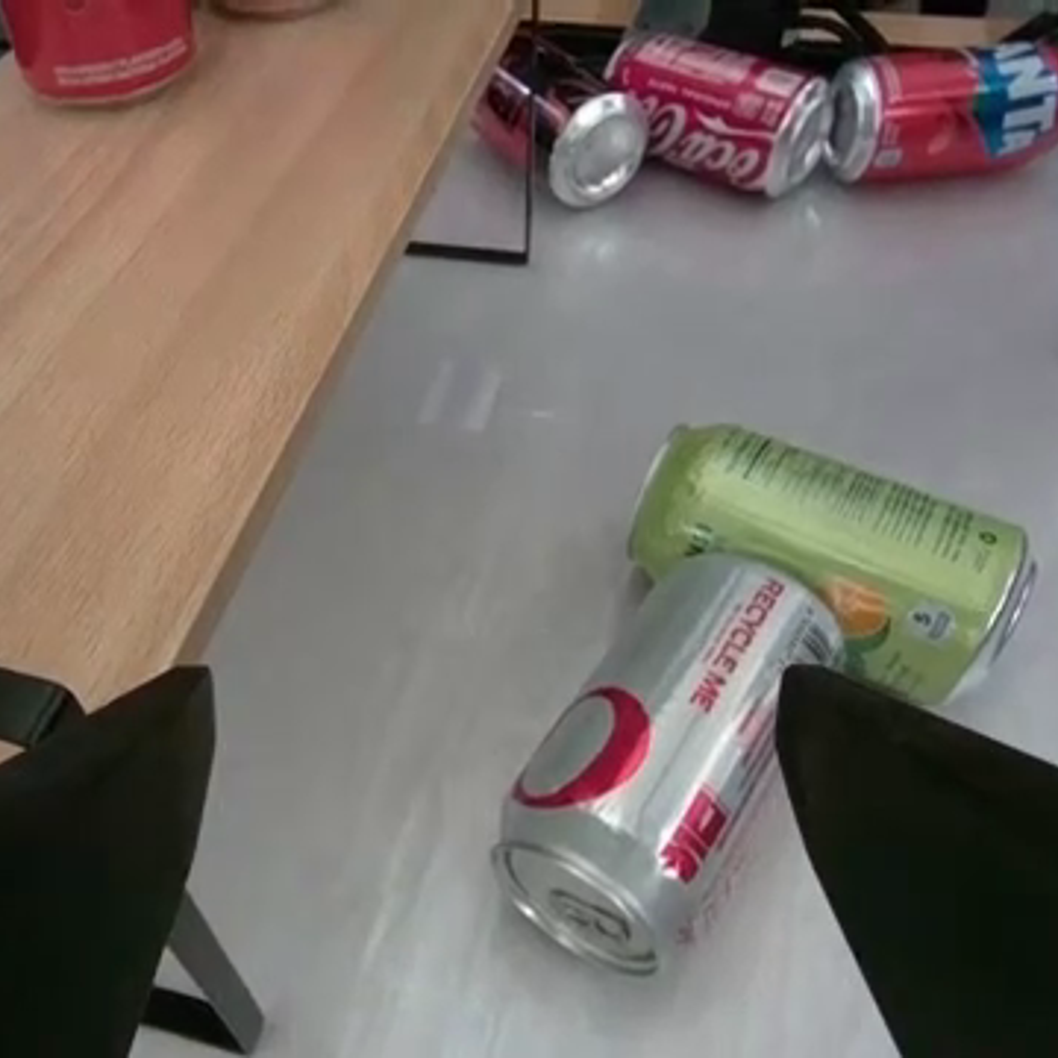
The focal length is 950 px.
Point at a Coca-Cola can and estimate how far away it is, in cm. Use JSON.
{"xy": [656, 759], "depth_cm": 25.1}
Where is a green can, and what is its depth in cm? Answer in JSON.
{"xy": [915, 562], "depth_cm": 29.4}
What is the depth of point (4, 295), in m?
0.268
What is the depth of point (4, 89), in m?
0.359
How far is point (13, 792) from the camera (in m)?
0.072
